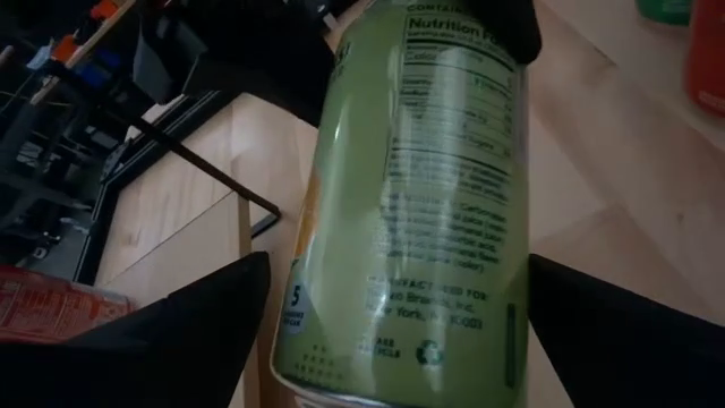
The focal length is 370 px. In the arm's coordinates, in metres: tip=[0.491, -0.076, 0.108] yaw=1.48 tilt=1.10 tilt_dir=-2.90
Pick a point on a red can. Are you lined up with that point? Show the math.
Red can: at (706, 60)
Going straight down, the gripper lands at: (399, 271)
Gap right in the image ≈ 0.119 m
Gap up in the image ≈ 0.090 m
Image right, in the arm's axes = (cos(yaw), sin(yaw)) = (cos(1.48), sin(1.48)) = (0.091, 0.996)
Image up, in the arm's axes = (-sin(yaw), cos(yaw)) = (-0.996, 0.091)
Move = gap right × image right + gap up × image up = 0.119 × (0.091, 0.996) + 0.090 × (-0.996, 0.091) = (-0.079, 0.127) m
Goal = tip + move = (0.491, -0.076) + (-0.079, 0.127) = (0.412, 0.051) m
Length of the move = √((-0.079)² + 0.127²) = 0.150 m
Lined up (within 0.02 m)? 0.150 ≥ 0.02, so no
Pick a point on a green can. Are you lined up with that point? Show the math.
Green can: at (403, 326)
Going straight down, the gripper lands at: (399, 271)
Gap right in the image ≈ 0.010 m
Gap up in the image ≈ -0.025 m
Image right, in the arm's axes = (cos(yaw), sin(yaw)) = (cos(1.48), sin(1.48)) = (0.091, 0.996)
Image up, in the arm's axes = (-sin(yaw), cos(yaw)) = (-0.996, 0.091)
Move = gap right × image right + gap up × image up = 0.010 × (0.091, 0.996) + (-0.025) × (-0.996, 0.091) = (0.026, 0.008) m
Goal = tip + move = (0.491, -0.076) + (0.026, 0.008) = (0.517, -0.068) m
Length of the move = √(0.026² + 0.008²) = 0.027 m
Lined up (within 0.02 m)? 0.027 ≥ 0.02, so no
